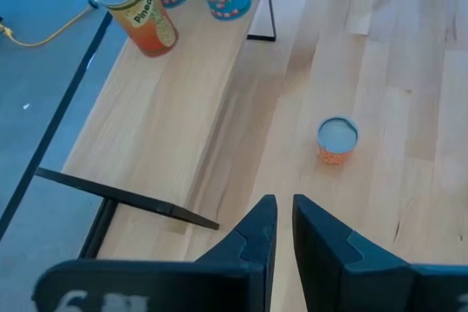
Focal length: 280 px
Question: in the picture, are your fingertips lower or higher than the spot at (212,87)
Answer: lower

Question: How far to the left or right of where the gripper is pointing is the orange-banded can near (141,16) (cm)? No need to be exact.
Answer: 16cm to the left

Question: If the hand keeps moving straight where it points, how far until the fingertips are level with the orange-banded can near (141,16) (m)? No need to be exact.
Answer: 0.31m

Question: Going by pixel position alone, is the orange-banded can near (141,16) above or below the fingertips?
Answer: above

